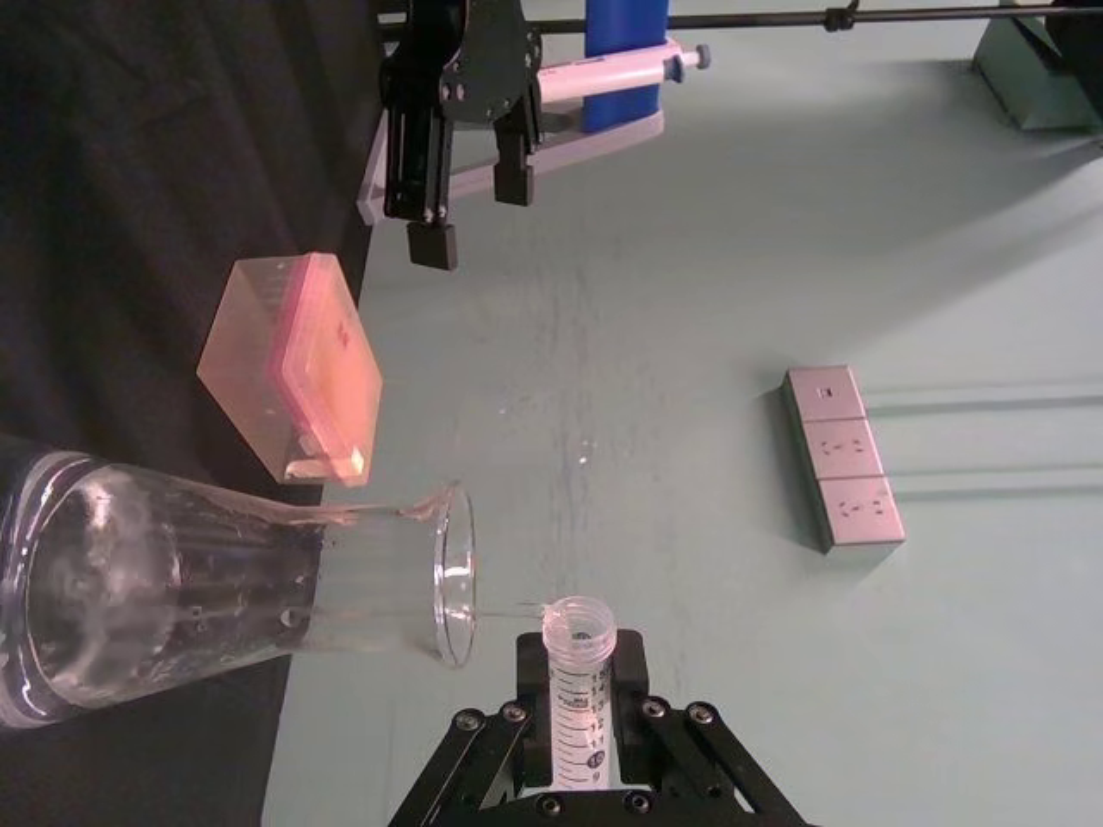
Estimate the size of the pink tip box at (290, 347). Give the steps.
Real size ≈ 13.0 cm
Opposite edges: (286, 483), (293, 257)
Size in the image = √((293 − 286)² + (483 − 257)²) = 226 px
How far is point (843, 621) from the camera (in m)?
0.760
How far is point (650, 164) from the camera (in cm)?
117.3
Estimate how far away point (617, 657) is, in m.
0.148
